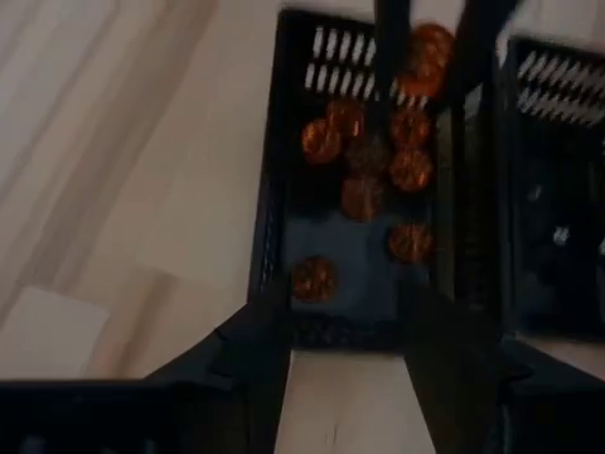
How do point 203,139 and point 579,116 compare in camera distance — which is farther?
point 579,116

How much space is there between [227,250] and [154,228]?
1.53 inches

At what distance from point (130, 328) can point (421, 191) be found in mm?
170

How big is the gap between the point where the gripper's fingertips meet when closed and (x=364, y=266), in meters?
0.12

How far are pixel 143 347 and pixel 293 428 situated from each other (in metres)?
0.08

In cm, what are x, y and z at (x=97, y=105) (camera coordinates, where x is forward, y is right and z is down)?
(22.4, -11.1, -6.6)

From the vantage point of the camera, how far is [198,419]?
39mm

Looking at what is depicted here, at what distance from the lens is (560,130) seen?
0.26 meters

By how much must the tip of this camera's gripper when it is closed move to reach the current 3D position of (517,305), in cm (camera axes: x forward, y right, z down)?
(6.7, 8.1, 1.5)

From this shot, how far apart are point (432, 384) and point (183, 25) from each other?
0.24 m

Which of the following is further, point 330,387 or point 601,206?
point 601,206

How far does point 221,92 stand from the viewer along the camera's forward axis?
0.24 m

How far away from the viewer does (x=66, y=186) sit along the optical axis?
0.694 ft

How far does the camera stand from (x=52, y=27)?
0.759ft

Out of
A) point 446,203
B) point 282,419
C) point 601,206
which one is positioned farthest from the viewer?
point 601,206

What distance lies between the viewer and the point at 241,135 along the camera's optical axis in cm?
23.2

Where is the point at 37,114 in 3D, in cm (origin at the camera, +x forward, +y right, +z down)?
(21.8, -13.9, -5.9)

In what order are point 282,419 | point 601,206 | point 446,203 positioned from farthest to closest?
point 601,206
point 446,203
point 282,419

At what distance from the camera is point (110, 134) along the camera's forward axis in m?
0.22

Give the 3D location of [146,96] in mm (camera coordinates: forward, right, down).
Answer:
(230, -86, -72)

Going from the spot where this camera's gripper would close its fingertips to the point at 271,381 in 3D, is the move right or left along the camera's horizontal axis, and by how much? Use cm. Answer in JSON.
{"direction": "left", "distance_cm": 2.0}

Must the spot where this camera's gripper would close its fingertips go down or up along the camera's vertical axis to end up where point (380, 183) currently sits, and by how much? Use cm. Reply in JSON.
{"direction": "up", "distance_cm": 4.5}

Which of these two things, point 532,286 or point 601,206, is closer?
point 532,286

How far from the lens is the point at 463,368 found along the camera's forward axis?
2.78 inches

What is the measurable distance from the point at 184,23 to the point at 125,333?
17.9 centimetres

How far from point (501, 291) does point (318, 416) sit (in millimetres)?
106

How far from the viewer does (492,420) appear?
0.204ft
